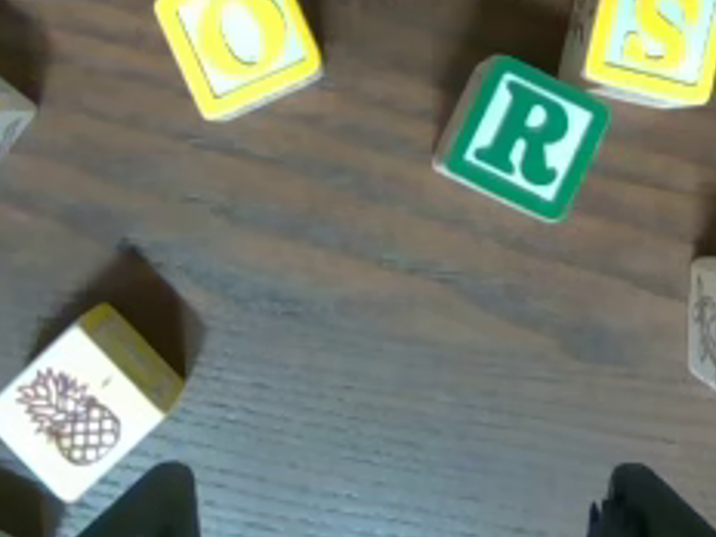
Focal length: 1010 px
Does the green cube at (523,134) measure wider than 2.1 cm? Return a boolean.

True

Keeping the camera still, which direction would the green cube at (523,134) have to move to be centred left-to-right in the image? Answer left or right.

left

